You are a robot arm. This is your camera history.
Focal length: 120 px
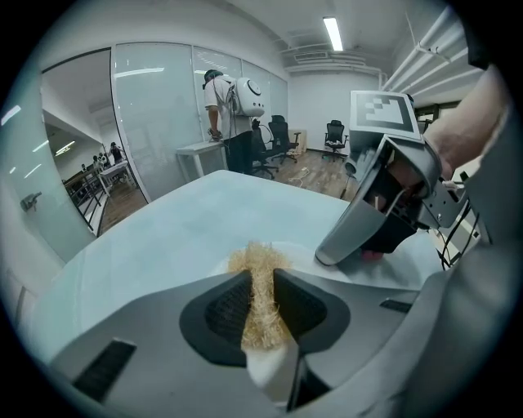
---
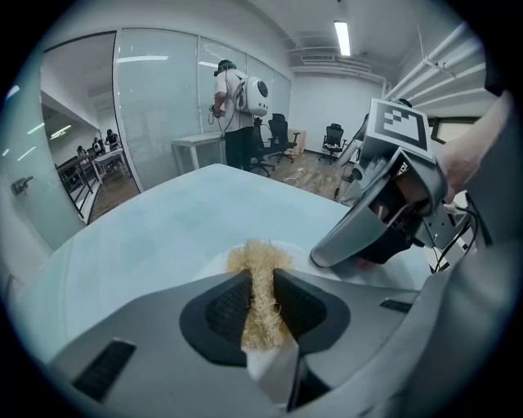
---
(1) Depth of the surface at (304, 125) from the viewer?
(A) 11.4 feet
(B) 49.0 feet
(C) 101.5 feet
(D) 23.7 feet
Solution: (A)
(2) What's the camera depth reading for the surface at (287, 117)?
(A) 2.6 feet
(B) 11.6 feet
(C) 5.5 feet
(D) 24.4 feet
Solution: (B)
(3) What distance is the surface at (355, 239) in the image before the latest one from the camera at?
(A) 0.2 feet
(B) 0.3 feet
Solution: (B)
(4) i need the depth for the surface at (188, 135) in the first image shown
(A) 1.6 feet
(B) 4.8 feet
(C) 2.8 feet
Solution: (B)
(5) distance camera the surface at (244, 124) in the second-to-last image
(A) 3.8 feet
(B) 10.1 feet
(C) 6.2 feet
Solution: (A)
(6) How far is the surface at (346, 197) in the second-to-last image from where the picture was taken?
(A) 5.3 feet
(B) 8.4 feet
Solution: (A)
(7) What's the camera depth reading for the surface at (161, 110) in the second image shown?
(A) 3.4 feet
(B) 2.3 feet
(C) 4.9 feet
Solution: (A)
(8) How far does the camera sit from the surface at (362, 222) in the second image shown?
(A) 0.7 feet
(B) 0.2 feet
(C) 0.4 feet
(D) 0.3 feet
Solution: (D)
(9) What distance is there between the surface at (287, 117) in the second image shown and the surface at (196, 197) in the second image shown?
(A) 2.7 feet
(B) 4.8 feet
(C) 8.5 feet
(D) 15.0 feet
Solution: (D)
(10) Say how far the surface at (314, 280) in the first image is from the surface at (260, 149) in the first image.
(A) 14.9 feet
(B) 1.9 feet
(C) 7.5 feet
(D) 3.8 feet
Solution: (C)
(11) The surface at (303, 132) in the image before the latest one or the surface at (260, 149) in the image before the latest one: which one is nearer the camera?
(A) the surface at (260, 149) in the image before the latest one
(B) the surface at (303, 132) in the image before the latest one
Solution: (A)
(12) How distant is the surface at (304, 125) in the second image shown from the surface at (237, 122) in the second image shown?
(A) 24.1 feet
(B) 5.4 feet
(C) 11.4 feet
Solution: (C)
